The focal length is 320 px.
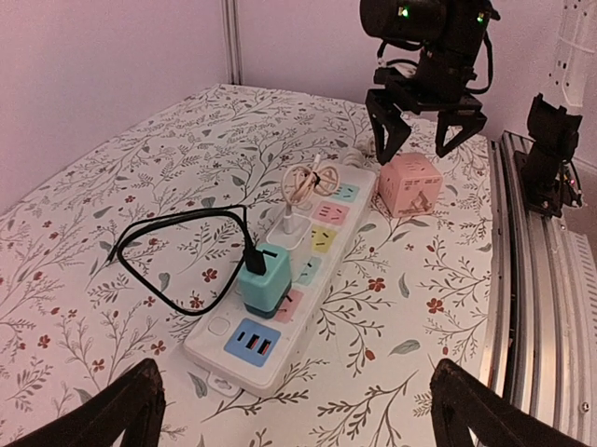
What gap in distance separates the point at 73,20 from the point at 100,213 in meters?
0.371

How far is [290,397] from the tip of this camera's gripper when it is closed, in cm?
15.5

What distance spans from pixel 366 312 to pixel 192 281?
0.174 m

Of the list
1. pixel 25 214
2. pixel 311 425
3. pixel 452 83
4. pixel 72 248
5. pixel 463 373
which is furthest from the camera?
pixel 25 214

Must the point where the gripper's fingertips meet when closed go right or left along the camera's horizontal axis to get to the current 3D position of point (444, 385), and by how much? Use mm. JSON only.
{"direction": "right", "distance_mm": 47}

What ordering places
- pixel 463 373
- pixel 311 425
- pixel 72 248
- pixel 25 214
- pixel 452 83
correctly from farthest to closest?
pixel 25 214 → pixel 72 248 → pixel 452 83 → pixel 311 425 → pixel 463 373

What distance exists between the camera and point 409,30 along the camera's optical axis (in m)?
0.221

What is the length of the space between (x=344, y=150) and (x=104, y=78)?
0.490m

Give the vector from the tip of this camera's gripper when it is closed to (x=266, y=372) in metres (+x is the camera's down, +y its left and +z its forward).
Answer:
(0.058, 0.021, 0.116)

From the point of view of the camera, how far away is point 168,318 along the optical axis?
274 mm

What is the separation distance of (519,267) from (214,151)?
19.11 inches

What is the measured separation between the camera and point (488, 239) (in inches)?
13.76

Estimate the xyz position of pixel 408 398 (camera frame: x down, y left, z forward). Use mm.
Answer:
(143, -90, 215)

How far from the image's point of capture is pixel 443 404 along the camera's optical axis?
0.269 feet

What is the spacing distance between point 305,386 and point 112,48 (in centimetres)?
65.9

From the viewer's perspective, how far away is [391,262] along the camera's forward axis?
1.072 ft

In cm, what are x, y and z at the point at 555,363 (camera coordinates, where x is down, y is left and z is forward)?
(14.1, -25.3, 21.5)

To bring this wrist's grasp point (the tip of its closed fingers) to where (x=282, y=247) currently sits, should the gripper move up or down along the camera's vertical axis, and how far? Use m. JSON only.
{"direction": "up", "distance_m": 0.031}

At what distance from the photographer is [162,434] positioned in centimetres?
19.1

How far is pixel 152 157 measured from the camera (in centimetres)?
50.7

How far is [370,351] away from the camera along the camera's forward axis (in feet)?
0.820

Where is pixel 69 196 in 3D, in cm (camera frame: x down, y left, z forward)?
(-3.7, 36.8, 42.8)

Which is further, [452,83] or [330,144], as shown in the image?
[330,144]

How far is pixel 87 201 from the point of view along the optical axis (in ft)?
1.357

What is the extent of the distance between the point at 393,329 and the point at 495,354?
114mm

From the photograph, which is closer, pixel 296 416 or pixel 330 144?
pixel 296 416

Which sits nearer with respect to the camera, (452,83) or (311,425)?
(311,425)
